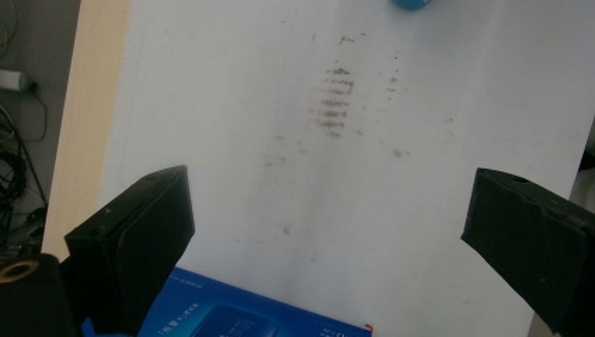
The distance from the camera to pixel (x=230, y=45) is 34 cm.
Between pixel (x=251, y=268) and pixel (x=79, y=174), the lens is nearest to pixel (x=251, y=268).
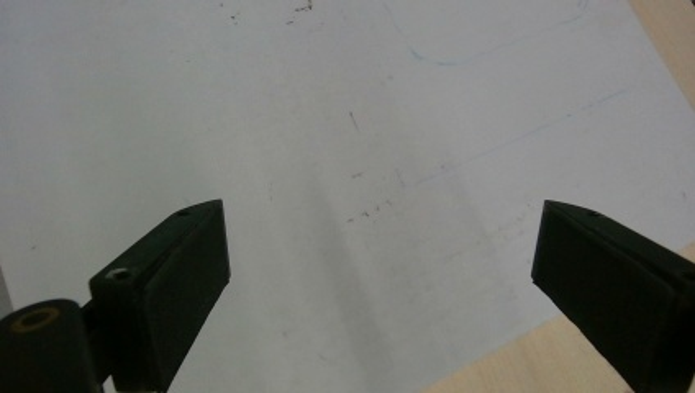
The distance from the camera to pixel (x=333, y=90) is 26 cm.
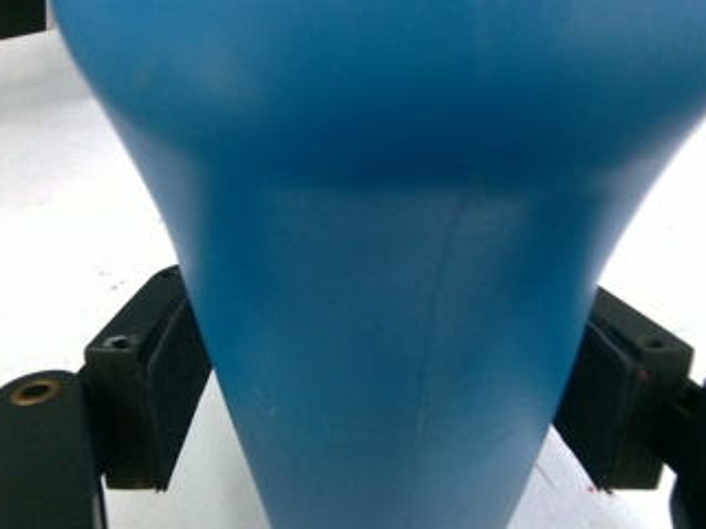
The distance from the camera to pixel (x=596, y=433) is 8 cm.
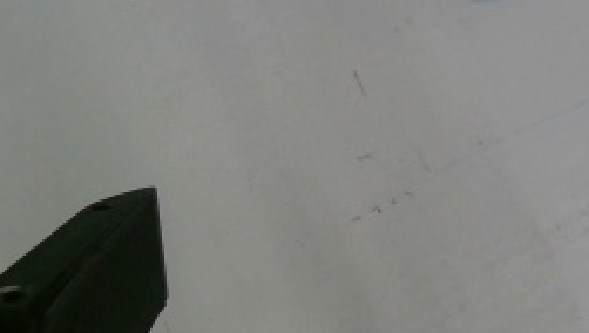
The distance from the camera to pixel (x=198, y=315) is 24 cm.
